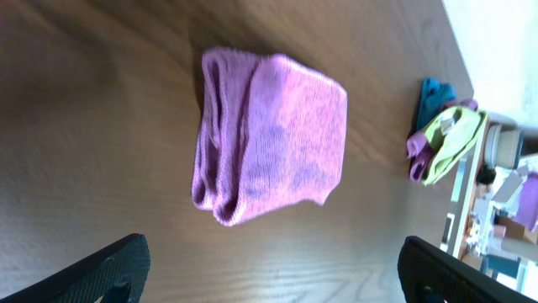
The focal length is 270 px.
Robot, is the cloth @ (271, 135) under 7 centimeters from your finger tips? True or false? -> False.
